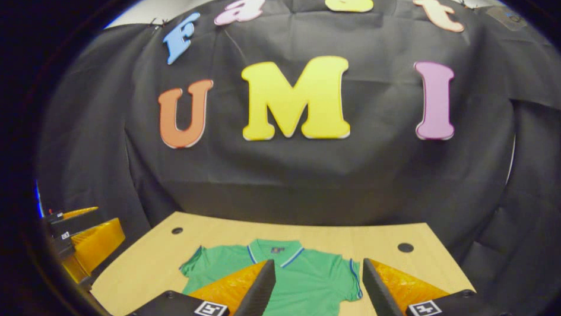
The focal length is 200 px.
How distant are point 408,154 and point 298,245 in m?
0.485

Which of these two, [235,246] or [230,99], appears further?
[230,99]

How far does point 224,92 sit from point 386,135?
58.4 cm

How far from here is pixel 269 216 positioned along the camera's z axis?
698 millimetres

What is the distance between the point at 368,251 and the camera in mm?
458

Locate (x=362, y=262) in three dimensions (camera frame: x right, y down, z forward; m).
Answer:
(0.214, 0.325, 0.412)

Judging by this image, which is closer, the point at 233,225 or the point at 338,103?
the point at 338,103

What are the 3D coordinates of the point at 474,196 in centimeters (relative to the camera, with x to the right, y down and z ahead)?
(73.0, 14.1, 42.5)

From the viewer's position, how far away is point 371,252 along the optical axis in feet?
1.469

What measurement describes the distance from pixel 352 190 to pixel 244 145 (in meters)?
0.409

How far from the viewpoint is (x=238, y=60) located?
0.626m

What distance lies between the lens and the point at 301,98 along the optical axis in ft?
1.913

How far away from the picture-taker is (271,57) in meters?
0.595

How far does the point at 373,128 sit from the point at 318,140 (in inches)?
6.97

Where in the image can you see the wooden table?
(145, 269)

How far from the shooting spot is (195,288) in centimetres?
34.4

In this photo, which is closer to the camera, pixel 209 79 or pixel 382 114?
pixel 382 114

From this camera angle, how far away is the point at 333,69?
54.4cm
